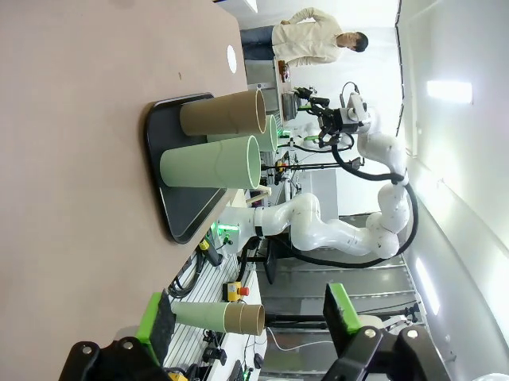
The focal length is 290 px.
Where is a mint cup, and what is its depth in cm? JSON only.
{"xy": [228, 163], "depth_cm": 41.6}
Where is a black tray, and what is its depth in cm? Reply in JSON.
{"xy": [186, 206], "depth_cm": 59.5}
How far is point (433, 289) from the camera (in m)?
2.903
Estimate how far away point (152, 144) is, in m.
0.447
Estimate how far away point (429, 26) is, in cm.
227.3
